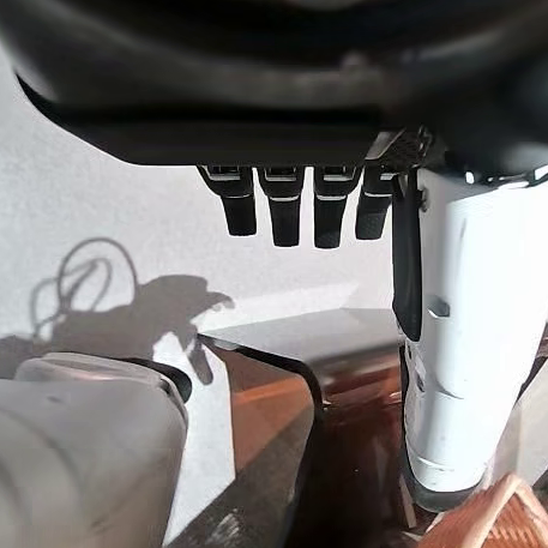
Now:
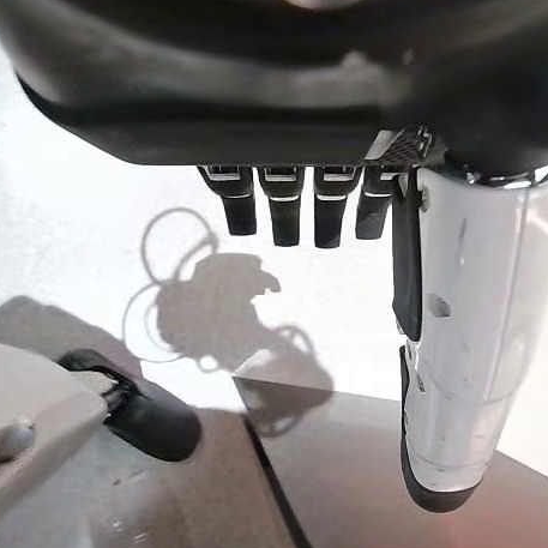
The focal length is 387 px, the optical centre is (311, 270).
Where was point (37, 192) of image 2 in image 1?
out of view
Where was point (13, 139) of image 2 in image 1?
out of view
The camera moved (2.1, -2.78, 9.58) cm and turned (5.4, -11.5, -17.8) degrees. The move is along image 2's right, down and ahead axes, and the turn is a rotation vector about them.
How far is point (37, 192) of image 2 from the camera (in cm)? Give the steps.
Same point in image 1: out of view, so can't triangulate
Estimated depth ≈ 45.7 cm
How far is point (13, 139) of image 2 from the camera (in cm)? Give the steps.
Same point in image 1: out of view, so can't triangulate
Estimated depth ≈ 45.9 cm
